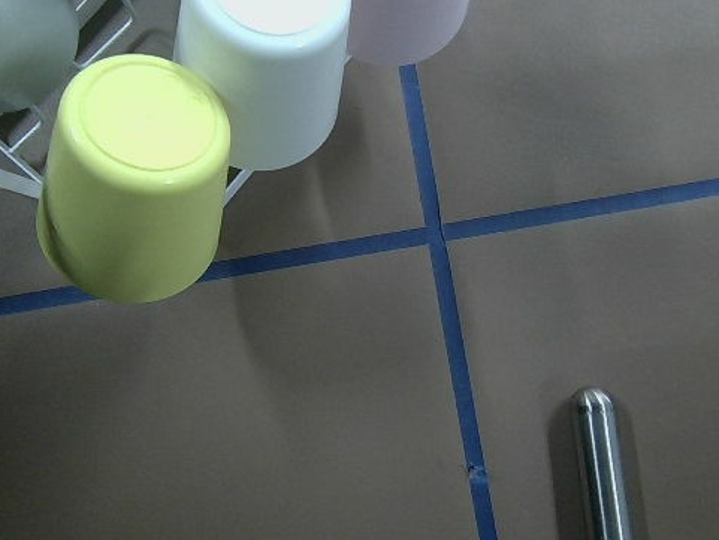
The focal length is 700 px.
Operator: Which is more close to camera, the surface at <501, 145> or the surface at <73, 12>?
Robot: The surface at <73, 12>
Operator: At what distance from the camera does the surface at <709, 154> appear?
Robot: Roughly 38.8 cm
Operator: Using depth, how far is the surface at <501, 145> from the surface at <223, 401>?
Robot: Roughly 21.0 cm
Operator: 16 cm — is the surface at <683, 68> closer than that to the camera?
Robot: No
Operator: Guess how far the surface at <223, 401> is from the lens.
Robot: Roughly 38.4 cm
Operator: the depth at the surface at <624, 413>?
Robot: Roughly 38.1 cm
